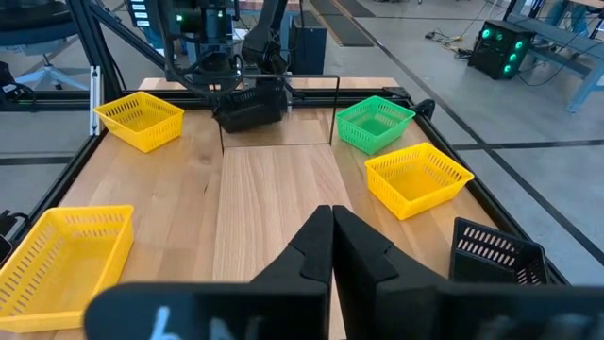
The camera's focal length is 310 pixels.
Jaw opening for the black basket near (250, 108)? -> 86 mm
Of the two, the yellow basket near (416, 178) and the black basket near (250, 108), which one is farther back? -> the black basket
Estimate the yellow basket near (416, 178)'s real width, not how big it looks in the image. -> 162 mm
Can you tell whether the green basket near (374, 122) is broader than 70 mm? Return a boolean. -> true
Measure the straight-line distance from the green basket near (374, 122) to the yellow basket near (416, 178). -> 208 mm
